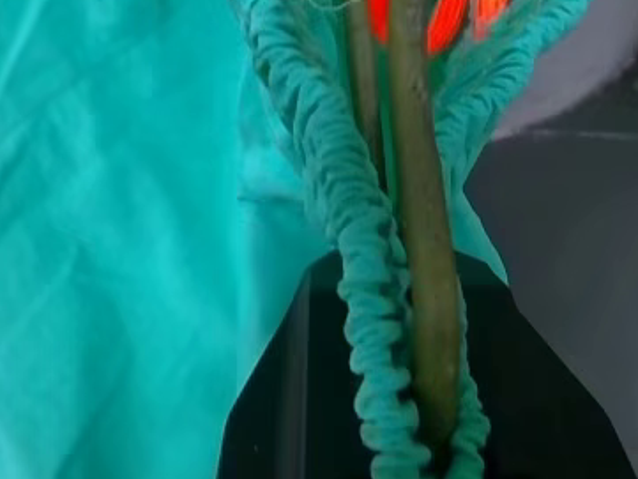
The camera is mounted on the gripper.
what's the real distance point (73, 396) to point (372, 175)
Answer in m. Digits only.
0.135
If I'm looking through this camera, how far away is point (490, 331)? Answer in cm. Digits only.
6.9
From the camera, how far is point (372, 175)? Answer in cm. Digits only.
7.1
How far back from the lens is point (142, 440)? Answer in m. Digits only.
0.176
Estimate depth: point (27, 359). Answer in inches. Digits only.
7.2
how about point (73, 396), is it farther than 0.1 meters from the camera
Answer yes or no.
Yes.
